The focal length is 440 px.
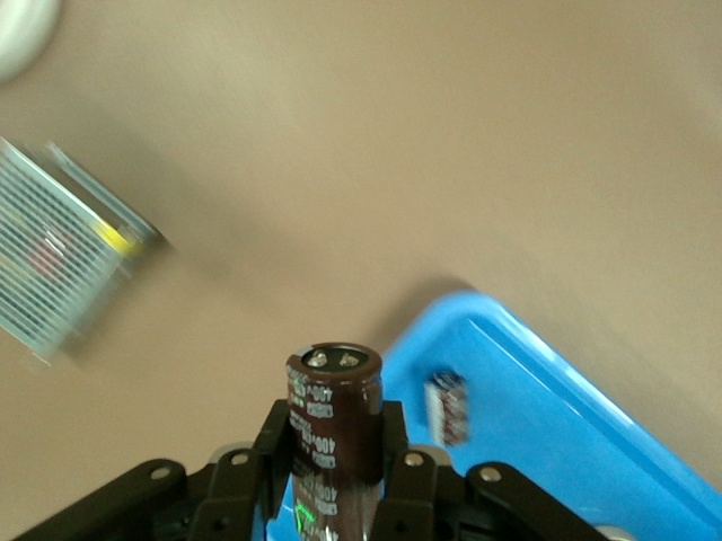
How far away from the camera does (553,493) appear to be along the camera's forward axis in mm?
347

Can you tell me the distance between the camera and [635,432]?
306 millimetres

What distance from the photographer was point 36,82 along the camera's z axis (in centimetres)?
31.9

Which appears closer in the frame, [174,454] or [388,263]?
[388,263]

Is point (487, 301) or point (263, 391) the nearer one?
point (487, 301)

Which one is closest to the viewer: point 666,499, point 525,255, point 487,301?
point 487,301

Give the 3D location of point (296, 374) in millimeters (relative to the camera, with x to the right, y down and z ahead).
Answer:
(-20, 29, 126)

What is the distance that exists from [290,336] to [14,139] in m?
0.26

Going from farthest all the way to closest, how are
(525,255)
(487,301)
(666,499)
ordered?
(666,499) → (525,255) → (487,301)

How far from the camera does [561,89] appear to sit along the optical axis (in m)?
0.30

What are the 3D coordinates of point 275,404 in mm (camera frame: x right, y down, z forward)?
(-32, 47, 158)

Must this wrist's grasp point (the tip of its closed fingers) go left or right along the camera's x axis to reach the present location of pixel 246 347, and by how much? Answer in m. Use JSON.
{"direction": "left", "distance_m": 0.082}

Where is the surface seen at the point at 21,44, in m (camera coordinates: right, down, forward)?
(-0.244, -0.165, 0.310)

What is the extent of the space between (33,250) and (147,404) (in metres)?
0.14

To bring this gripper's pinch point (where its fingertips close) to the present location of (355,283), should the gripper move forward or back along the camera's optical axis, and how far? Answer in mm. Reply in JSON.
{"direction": "forward", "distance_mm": 166}

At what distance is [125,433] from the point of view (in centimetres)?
35.7

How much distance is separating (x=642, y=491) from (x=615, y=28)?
13.71 inches

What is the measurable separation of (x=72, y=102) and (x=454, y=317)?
0.32 m

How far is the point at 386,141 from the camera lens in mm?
315

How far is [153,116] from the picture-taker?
0.32m

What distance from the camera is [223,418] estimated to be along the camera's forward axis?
35.1cm

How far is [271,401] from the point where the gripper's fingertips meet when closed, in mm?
198

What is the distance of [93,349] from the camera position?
347 millimetres

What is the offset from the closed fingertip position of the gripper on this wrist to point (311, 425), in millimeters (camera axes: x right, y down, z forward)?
(-5, -19, -39)

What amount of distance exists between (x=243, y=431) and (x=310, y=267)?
146 mm

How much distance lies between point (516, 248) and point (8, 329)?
0.37 meters

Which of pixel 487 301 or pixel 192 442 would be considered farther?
pixel 192 442
